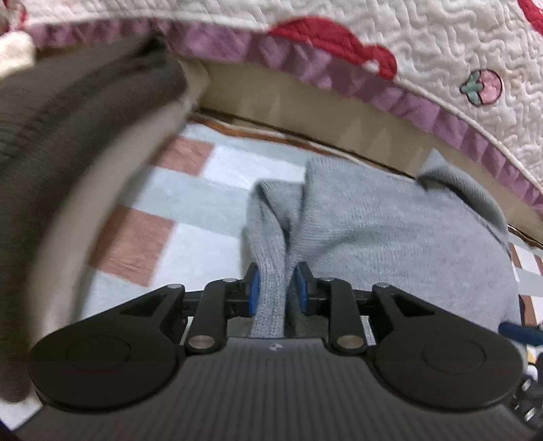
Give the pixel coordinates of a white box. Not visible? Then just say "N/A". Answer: N/A
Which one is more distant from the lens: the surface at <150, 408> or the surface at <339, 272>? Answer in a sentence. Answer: It would be the surface at <339, 272>.
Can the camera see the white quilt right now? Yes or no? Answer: yes
